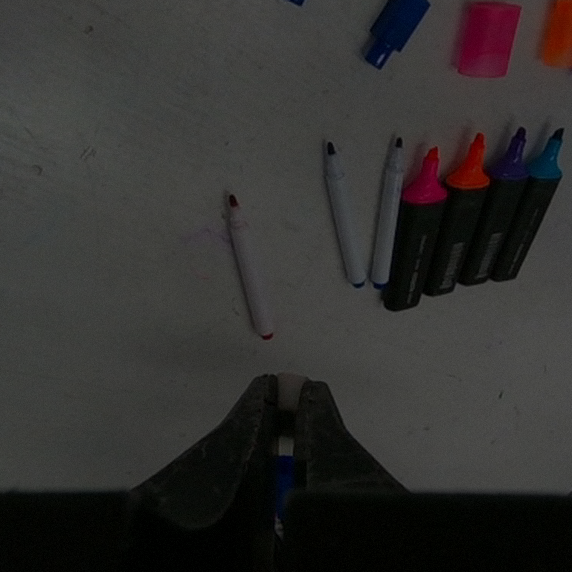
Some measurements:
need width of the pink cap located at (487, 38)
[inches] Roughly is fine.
1 in
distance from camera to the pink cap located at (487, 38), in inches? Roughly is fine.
11 in
